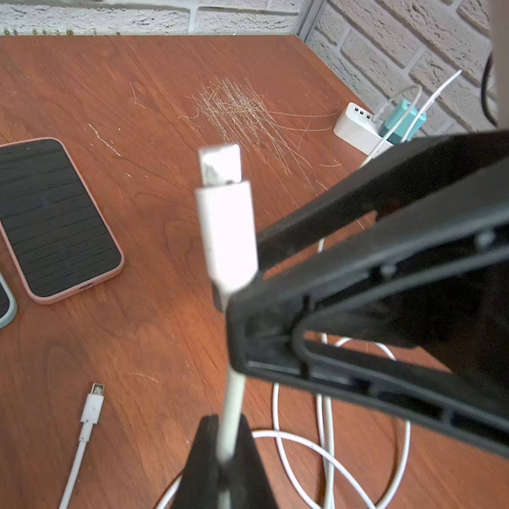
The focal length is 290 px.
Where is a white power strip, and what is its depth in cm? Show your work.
Location: (356, 130)
Edges: (340, 115), (378, 141)
Apparent size = sqrt((378 - 340)**2 + (141 - 115)**2) = 46 px
True size ~ 6.9 cm
Distance = focal length * true size / apparent size = 290 * 6.9 / 46 = 43.5 cm
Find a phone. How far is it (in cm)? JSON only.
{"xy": [60, 239], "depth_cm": 23.7}
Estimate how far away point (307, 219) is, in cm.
7.7
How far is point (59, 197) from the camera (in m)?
0.255
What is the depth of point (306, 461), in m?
0.219
